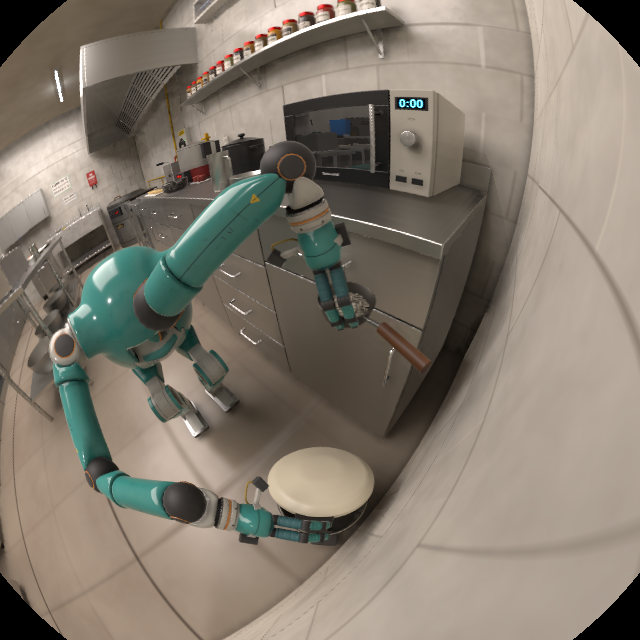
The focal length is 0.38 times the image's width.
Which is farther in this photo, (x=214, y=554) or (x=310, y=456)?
(x=214, y=554)

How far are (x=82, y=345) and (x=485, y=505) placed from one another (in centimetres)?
75.1

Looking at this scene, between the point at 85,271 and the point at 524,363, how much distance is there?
5238mm

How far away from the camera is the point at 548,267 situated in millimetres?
178

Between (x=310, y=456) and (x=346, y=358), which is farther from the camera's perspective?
(x=346, y=358)

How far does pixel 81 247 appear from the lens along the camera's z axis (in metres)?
3.015

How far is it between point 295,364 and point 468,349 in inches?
35.51

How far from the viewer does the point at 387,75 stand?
2.080ft

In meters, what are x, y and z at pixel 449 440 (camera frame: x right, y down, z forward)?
(0.215, 0.200, 0.335)

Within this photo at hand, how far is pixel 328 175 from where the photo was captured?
2.155 feet

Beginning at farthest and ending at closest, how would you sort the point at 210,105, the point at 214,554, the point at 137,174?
the point at 137,174 > the point at 210,105 > the point at 214,554

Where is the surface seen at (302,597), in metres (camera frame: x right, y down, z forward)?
(-0.039, 0.618, 0.291)

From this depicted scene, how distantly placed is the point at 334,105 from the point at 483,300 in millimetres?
1009

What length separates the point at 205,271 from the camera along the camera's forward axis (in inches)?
11.61

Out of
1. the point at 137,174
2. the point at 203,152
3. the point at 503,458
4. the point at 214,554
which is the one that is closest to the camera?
the point at 503,458

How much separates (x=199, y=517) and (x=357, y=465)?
373mm

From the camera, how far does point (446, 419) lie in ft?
1.771

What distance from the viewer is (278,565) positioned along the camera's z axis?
56.8cm

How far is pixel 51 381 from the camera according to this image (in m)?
0.900

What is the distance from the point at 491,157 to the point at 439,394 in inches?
42.47

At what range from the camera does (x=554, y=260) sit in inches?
6.32

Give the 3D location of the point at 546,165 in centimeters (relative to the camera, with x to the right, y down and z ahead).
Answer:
(40.5, -27.6, 24.0)

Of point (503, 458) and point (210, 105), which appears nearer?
point (503, 458)
